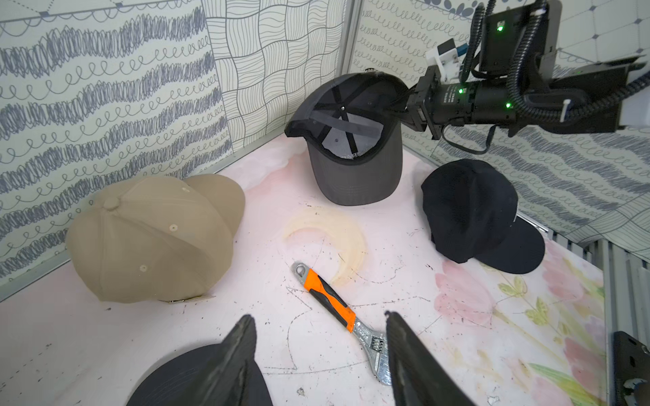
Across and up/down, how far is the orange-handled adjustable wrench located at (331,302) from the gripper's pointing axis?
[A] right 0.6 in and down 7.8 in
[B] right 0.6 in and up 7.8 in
A
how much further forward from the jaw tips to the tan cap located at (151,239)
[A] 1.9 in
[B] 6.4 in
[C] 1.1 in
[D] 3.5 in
B
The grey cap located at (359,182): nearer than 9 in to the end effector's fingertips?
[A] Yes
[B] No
B
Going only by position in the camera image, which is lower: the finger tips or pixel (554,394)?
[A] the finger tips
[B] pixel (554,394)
B
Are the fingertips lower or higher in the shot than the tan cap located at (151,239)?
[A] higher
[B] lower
B
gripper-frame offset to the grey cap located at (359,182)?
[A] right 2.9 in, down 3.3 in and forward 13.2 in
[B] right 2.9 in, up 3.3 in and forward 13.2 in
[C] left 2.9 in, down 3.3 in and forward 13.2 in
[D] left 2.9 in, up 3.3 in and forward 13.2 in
A
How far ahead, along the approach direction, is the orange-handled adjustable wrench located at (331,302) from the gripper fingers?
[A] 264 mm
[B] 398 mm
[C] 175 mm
C
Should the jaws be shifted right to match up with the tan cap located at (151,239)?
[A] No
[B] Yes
A
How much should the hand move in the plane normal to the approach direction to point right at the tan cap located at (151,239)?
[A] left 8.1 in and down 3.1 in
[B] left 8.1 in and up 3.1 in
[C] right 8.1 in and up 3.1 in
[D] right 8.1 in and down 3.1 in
A
